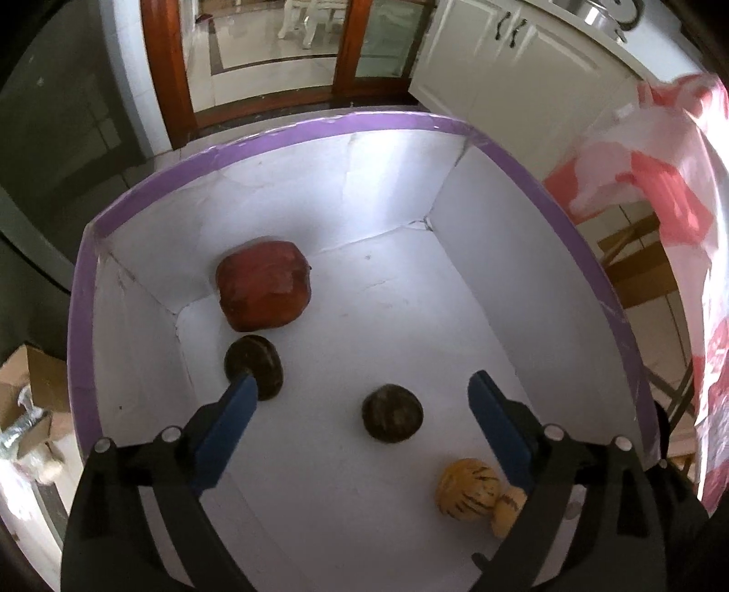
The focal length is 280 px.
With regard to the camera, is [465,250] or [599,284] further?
[465,250]

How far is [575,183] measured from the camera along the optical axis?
12.3cm

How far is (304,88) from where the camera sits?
3.445ft

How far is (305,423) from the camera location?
0.547 ft

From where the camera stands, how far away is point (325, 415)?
171mm

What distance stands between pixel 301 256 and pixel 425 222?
0.128 meters

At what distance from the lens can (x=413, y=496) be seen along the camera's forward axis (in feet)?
0.518

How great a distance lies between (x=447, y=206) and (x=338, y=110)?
1127 millimetres

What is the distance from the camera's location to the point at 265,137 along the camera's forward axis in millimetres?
112

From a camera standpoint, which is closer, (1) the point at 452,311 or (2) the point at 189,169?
(2) the point at 189,169

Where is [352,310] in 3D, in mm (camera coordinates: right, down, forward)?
(-8, 7, 202)

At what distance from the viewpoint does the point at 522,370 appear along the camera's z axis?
0.200m

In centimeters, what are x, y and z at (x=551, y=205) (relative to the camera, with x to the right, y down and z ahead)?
(11.4, -5.7, 13.4)

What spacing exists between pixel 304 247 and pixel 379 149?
0.089 m

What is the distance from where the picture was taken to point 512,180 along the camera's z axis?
150mm
